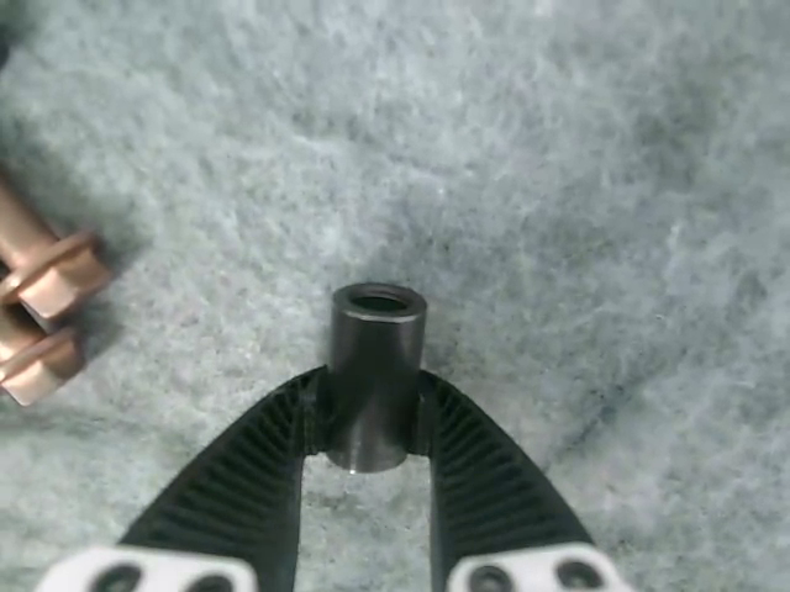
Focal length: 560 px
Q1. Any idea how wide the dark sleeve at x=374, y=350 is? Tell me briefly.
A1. The dark sleeve at x=374, y=350: about 17 millimetres.

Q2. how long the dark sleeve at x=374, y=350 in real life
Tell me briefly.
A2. I'd guess 37 millimetres.

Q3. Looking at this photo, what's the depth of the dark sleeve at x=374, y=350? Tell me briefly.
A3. The depth is 101 millimetres.

